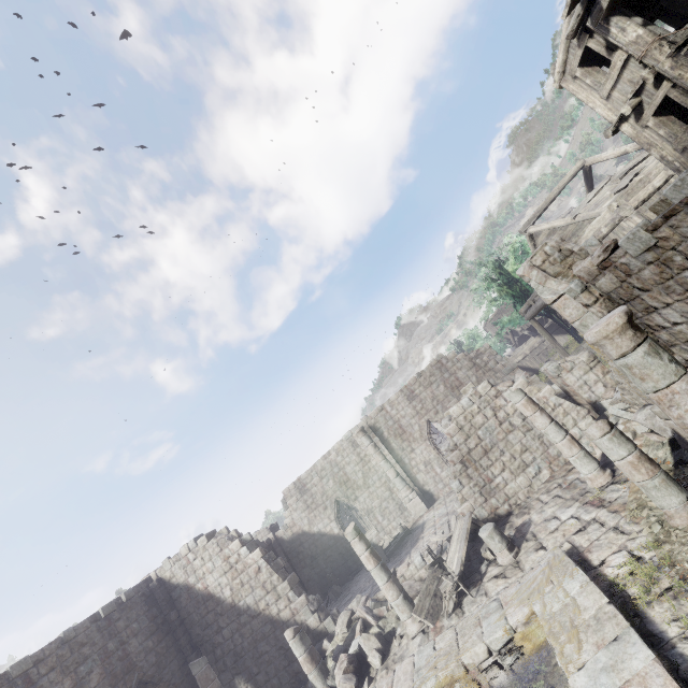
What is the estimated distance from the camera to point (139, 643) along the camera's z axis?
1323 cm

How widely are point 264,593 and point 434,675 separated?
29.7 ft

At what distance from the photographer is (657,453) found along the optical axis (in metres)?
8.81

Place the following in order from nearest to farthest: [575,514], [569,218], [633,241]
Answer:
[633,241] → [575,514] → [569,218]

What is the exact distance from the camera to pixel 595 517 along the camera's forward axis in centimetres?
872

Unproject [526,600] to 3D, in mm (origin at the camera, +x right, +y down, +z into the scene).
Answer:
(3865, 5438, 7297)

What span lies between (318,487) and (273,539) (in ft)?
15.4

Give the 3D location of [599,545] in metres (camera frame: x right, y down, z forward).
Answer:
(5.73, 4.52, 7.72)

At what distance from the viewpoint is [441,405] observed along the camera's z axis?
75.5 ft

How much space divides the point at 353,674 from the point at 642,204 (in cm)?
2001

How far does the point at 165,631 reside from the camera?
14.2 metres

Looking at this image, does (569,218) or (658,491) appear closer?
(658,491)

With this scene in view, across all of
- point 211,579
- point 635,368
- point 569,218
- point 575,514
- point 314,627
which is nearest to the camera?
point 635,368

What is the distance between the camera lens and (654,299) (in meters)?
6.77

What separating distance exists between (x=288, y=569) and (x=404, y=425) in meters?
12.4

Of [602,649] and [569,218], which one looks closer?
[602,649]

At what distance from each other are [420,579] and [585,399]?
29.8 ft

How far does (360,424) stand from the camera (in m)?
23.9

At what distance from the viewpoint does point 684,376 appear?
394 centimetres

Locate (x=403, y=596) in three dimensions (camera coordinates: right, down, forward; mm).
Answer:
(1813, 7660, 10453)

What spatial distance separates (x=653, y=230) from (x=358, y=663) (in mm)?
13271

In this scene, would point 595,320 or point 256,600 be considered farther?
point 256,600

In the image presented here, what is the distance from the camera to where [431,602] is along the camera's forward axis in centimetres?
1025
